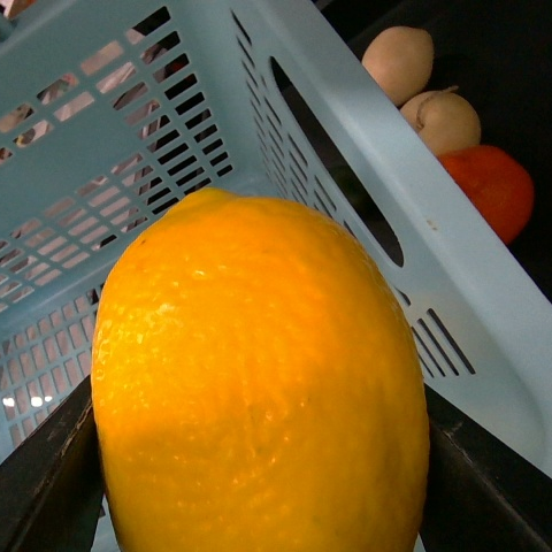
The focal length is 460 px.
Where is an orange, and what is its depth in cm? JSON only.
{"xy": [260, 397], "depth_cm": 6.5}
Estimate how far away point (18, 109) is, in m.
0.253
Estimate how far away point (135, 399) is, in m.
0.071
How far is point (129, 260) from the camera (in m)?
0.083
